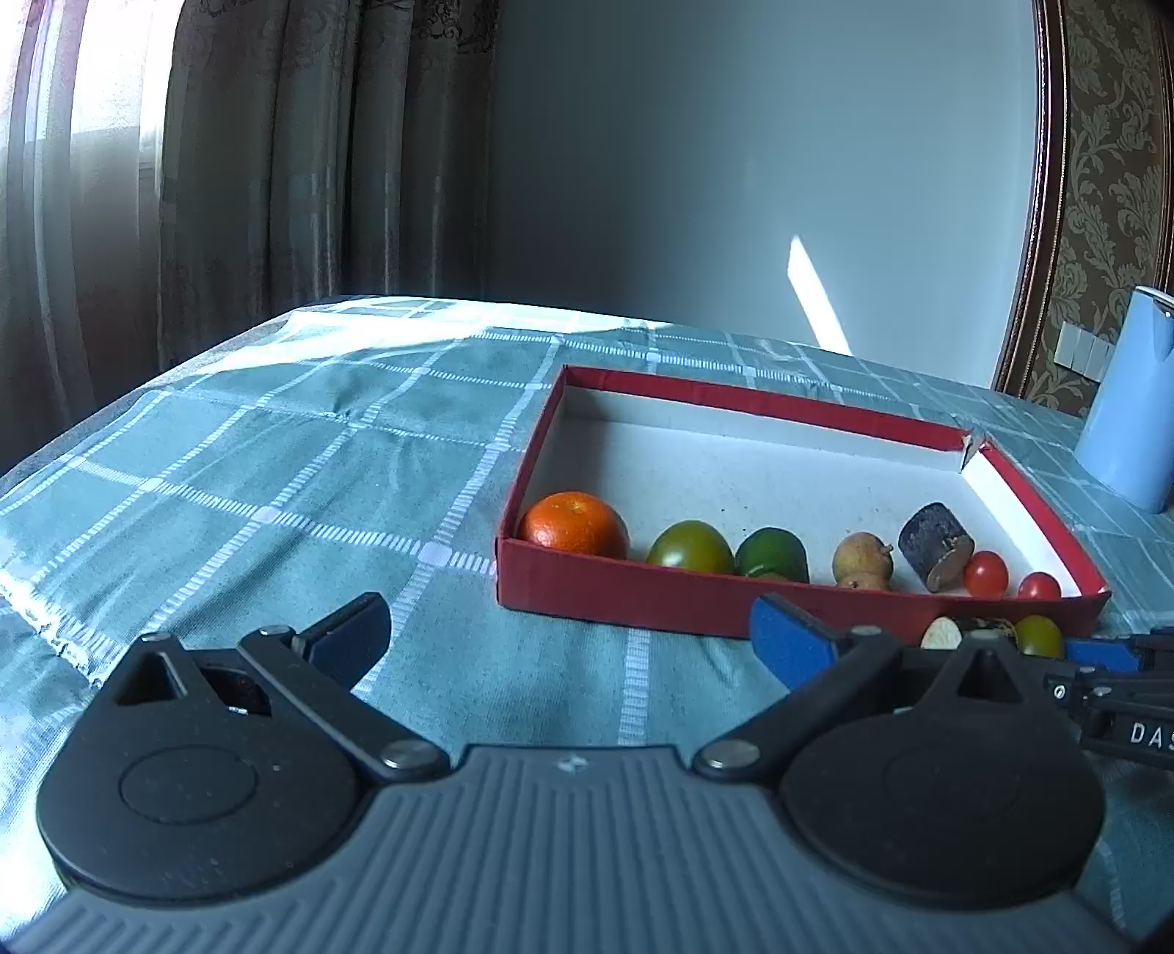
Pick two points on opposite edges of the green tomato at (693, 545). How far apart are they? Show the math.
Real span: about 2.9 cm
Edge pixels: (656, 539), (730, 551)
Span in pixels = sqrt((730 - 656)^2 + (551 - 539)^2) = 75 px
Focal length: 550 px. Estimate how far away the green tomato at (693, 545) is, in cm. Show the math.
Distance = focal length * real span / span in pixels = 550 * 2.9 / 75 = 21.3 cm
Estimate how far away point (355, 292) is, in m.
0.941
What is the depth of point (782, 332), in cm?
109.7
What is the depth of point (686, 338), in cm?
58.8
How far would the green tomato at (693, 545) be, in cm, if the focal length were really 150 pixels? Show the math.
Distance = focal length * real span / span in pixels = 150 * 2.9 / 75 = 5.8 cm
